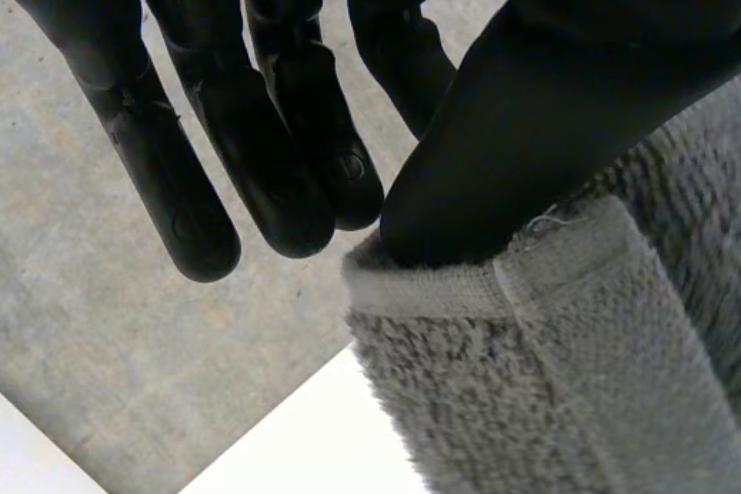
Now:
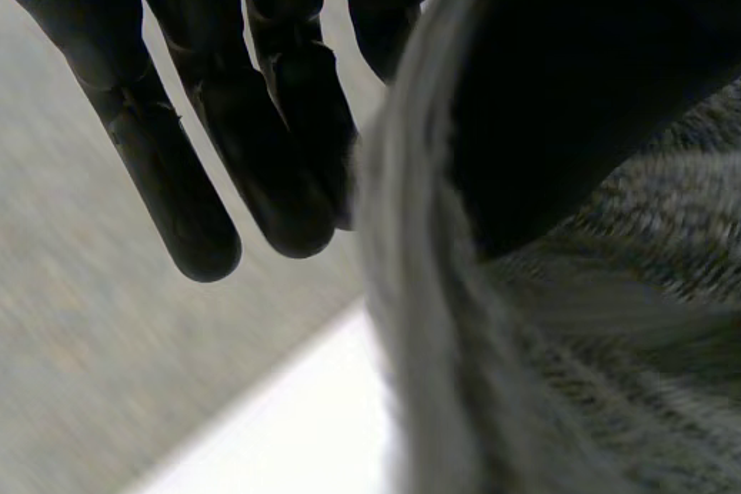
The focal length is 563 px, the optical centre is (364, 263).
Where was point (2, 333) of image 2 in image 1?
[172, 300]
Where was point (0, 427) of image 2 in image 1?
[174, 368]
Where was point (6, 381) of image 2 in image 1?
[176, 335]
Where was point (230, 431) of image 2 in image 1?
[337, 369]
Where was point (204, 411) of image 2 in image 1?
[316, 356]
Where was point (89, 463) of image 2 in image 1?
[235, 394]
